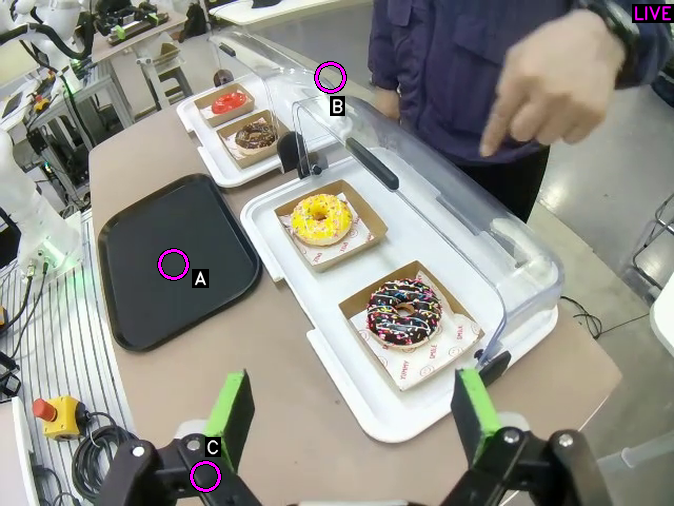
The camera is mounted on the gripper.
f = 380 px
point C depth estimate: 7.9 cm
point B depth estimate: 275.6 cm
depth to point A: 60.5 cm
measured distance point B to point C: 306.6 cm
